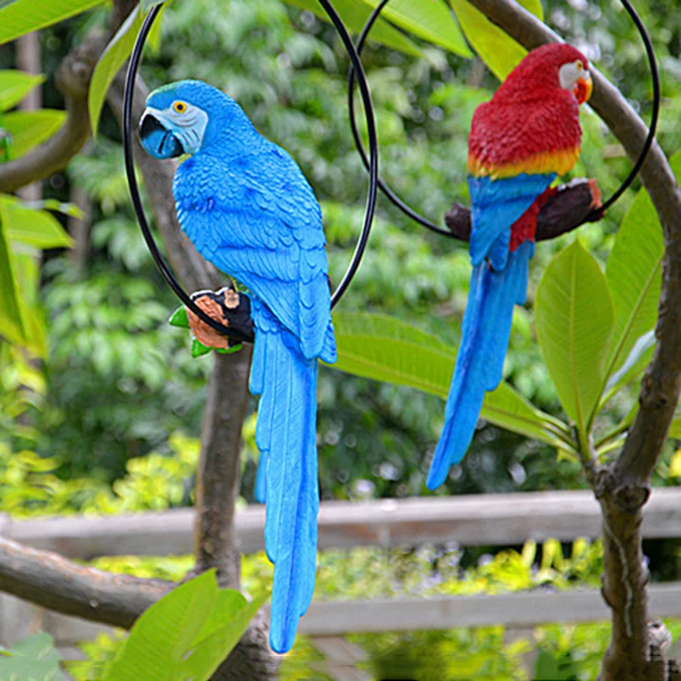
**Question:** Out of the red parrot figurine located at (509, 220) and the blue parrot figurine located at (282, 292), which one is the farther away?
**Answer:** red parrot figurine

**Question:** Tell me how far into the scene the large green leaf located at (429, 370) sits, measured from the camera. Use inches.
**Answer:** 43.9

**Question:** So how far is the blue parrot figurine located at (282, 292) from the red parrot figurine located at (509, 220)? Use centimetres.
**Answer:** 22.5

